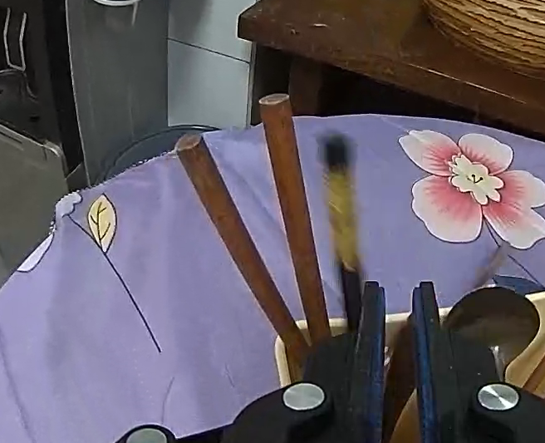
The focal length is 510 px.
Checking: how far is the spot at (504,272) from my camera right now (cm)? Roughly is fine.
Answer:
39
Can you tell how much farther the camera is from the spot at (213,113) than from the spot at (48,194) (cm)? Roughly is fine.
Answer:
14
how far away is the spot at (49,240) from the camera in this shot
Report lengths in cm. Roughly is fine.
Answer:
38
